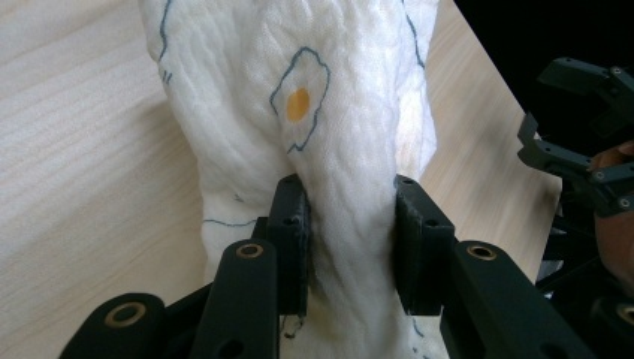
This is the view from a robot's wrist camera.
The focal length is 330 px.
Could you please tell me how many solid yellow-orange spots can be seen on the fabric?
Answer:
There is one yellow-orange spot.
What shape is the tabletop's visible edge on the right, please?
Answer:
A straight, slanting line.
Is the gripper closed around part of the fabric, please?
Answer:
Yes, it is.
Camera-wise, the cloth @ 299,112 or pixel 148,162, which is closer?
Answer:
It looks like the cloth @ 299,112 is nearer.
